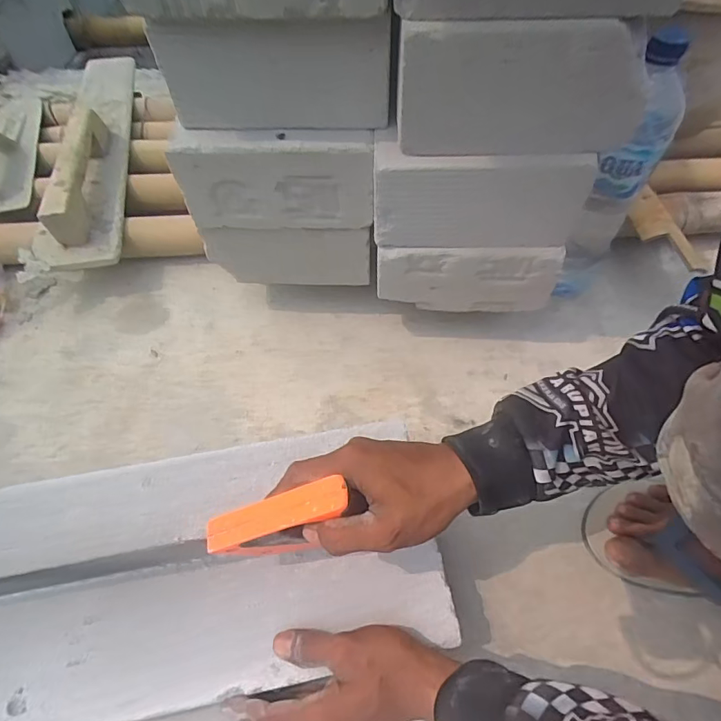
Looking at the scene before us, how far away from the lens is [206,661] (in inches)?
13.77

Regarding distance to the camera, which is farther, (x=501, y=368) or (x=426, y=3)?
(x=501, y=368)

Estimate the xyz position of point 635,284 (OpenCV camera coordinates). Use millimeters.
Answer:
(400, -110, 660)

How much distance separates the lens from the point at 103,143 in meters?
0.705

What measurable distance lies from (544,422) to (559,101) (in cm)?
26.4

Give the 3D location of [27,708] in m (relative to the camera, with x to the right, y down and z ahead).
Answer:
(-0.241, 0.252, 0.333)

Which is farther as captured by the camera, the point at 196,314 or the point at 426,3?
the point at 196,314

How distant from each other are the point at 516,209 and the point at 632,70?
5.20 inches

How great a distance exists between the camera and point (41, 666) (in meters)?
0.347

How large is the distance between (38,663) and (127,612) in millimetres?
67

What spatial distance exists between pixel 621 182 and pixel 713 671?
1.553ft

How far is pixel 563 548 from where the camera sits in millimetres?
469

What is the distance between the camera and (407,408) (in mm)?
560

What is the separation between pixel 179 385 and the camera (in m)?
0.576

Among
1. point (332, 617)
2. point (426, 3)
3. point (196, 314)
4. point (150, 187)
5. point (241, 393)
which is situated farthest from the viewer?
point (150, 187)

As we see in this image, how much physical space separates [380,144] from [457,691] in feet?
1.426

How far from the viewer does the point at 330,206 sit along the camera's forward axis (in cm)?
47.4

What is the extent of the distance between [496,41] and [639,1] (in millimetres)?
96

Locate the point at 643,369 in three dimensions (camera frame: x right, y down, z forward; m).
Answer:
(0.198, 0.006, 0.318)

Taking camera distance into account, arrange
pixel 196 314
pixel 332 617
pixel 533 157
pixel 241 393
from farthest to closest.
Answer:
1. pixel 196 314
2. pixel 241 393
3. pixel 533 157
4. pixel 332 617

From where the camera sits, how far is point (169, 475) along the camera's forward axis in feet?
1.418

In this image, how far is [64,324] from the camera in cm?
62.5
